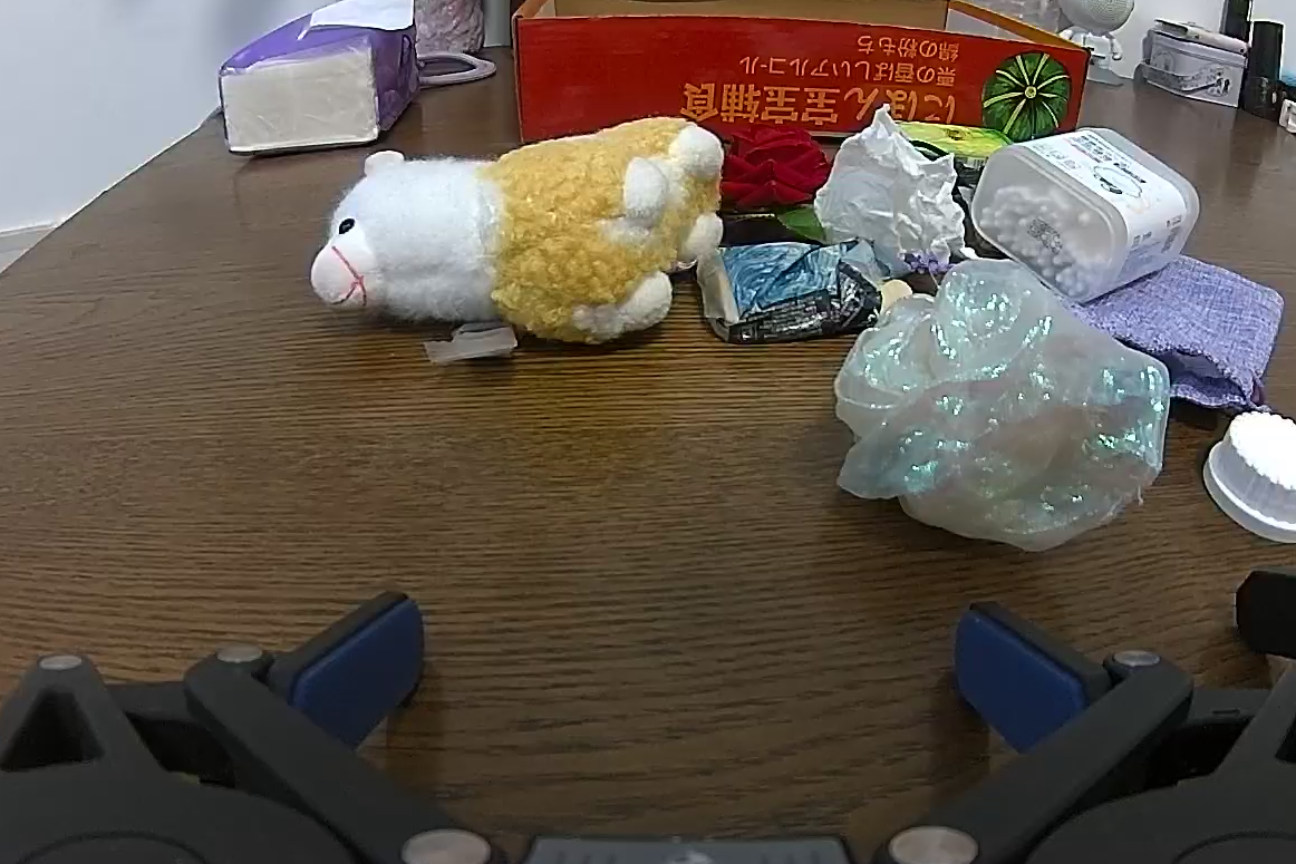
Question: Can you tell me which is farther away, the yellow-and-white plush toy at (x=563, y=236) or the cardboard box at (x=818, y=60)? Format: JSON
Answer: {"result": "cardboard box"}

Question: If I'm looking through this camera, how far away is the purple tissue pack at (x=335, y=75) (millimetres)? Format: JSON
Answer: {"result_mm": 423}

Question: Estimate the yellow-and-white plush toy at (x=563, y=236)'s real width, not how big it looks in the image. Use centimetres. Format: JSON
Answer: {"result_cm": 5.3}

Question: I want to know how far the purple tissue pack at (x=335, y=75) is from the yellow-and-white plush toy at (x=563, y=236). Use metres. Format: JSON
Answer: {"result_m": 0.303}

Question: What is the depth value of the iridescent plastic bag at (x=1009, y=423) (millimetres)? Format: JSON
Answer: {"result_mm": 155}

